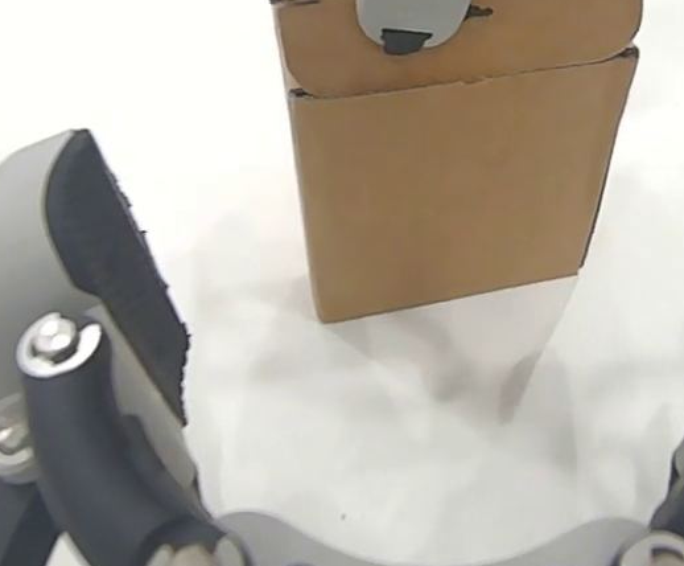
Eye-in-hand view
> Could you estimate how far the carton at [464, 169] is from the camera? [metres] Round it. Answer in a sentence.
In camera coordinates, the carton at [464, 169] has a depth of 0.15 meters.
> Which one is farther, camera-wise: pixel [594, 126] or pixel [147, 62]? Answer in a sentence.
Given pixel [594, 126] and pixel [147, 62], the farther one from the lens is pixel [147, 62].
> Tell me if pixel [112, 134] is beyond 0.3 meters from the camera.
No.
> Can you estimate how far pixel [594, 126] is from the carton at [464, 169]? [metres] Round it. Answer in a sentence.
The distance from the carton at [464, 169] to pixel [594, 126] is 0.03 meters.
> Estimate the camera's range to pixel [365, 340]. [metres] Round it. Answer in a sentence.
The camera is separated from pixel [365, 340] by 0.19 meters.
> Checking: how far is pixel [539, 501] from pixel [613, 291]? [metres] Round it. Answer in a sentence.
Going straight from pixel [539, 501] to pixel [613, 291] covers 0.07 meters.
